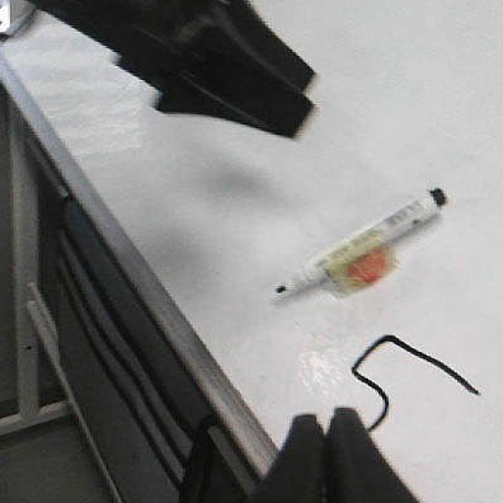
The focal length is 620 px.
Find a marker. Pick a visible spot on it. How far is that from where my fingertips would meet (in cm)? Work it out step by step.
Where the fingertips would meet: at (332, 457), depth ≈ 11.7 cm
Marker: at (418, 212), depth ≈ 41.4 cm
Ahead = object depth - fingertip depth = 41.4 - 11.7 = 29.7 cm
Right of the fingertips ≈ 5.9 cm
Down from the fingertips ≈ -8.2 cm
Distance = sqrt(ahead^2 + right^2 + down^2) = sqrt(29.7^2 + 5.9^2 + (-8.2)^2) = 31.4 cm
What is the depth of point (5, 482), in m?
1.289
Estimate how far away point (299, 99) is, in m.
0.324
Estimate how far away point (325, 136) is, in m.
0.499
